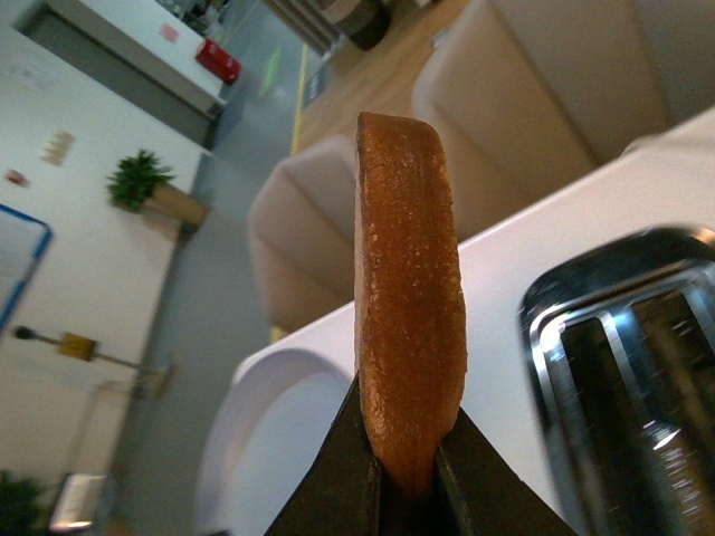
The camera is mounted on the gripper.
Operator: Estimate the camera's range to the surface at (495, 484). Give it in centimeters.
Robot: The surface at (495, 484) sits about 6.6cm away.
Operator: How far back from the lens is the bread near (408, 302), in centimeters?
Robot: That's 7.5cm.
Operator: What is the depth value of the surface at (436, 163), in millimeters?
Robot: Roughly 90mm.
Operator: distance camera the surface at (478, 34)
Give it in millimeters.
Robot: Maybe 615mm.
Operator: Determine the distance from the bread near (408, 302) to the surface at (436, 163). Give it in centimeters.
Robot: That's roughly 3.2cm.
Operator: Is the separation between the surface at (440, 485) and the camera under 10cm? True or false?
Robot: True.
